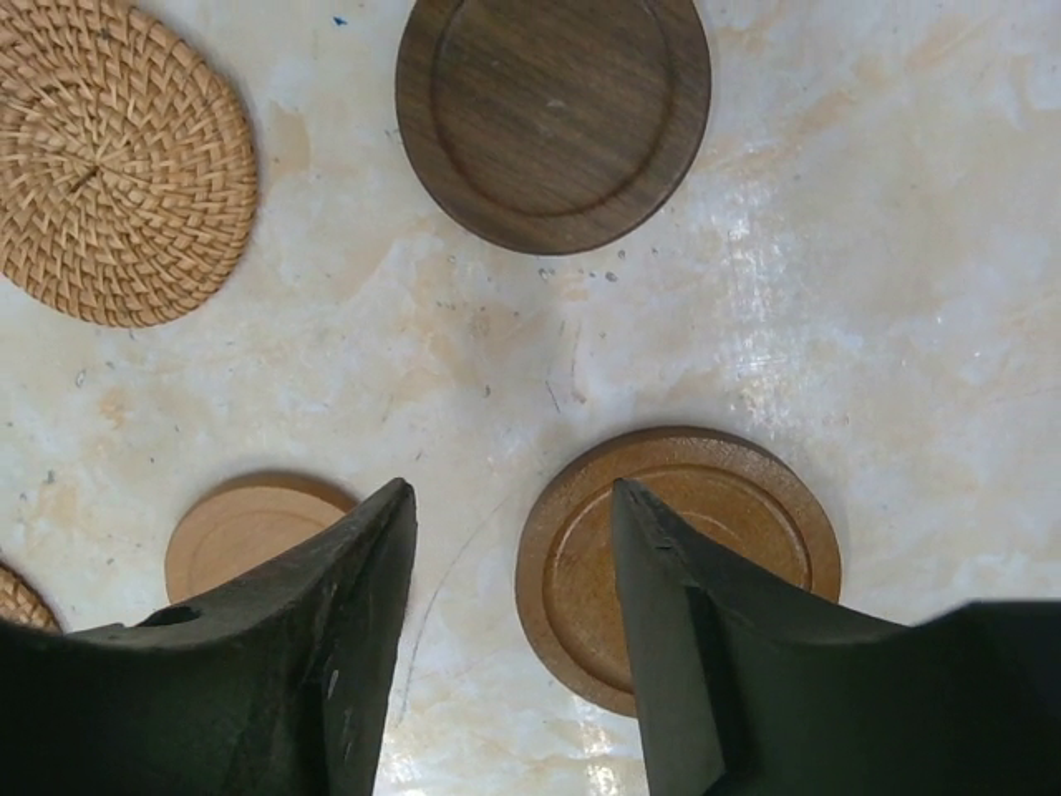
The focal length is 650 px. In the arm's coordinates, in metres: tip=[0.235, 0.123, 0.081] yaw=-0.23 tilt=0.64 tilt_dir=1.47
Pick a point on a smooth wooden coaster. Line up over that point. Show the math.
Smooth wooden coaster: at (554, 115)
Going straight down, the gripper lands at: (536, 415)
Gap right in the image ≈ 0.004 m
Gap up in the image ≈ 0.091 m
Image right, in the arm's axes = (cos(yaw), sin(yaw)) = (cos(-0.23), sin(-0.23)) = (0.974, -0.228)
Image up, in the arm's axes = (-sin(yaw), cos(yaw)) = (0.228, 0.974)
Move = gap right × image right + gap up × image up = 0.004 × (0.974, -0.228) + 0.091 × (0.228, 0.974) = (0.025, 0.088) m
New position = tip + move = (0.235, 0.123) + (0.025, 0.088) = (0.260, 0.211) m
Length of the move = √(0.025² + 0.088²) = 0.091 m
Lined up already (within 0.02 m)? 0.091 ≥ 0.02, so no
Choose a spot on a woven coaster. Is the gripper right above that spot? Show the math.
Woven coaster: at (130, 173)
Going straight down, the gripper lands at: (536, 415)
Gap right in the image ≈ -0.127 m
Gap up in the image ≈ 0.077 m
Image right, in the arm's axes = (cos(yaw), sin(yaw)) = (cos(-0.23), sin(-0.23)) = (0.974, -0.228)
Image up, in the arm's axes = (-sin(yaw), cos(yaw)) = (0.228, 0.974)
Move = gap right × image right + gap up × image up = -0.127 × (0.974, -0.228) + 0.077 × (0.228, 0.974) = (-0.106, 0.104) m
New position = tip + move = (0.235, 0.123) + (-0.106, 0.104) = (0.129, 0.227) m
Length of the move = √((-0.106)² + 0.104²) = 0.148 m
Lined up (within 0.02 m)? 0.148 ≥ 0.02, so no
